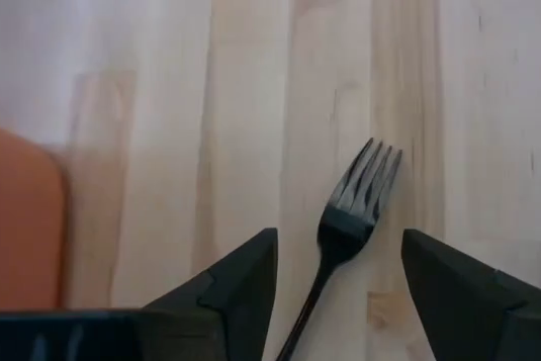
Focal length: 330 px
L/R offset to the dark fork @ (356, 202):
Right 1.1 centimetres.
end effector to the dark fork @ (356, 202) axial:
4.5 centimetres.
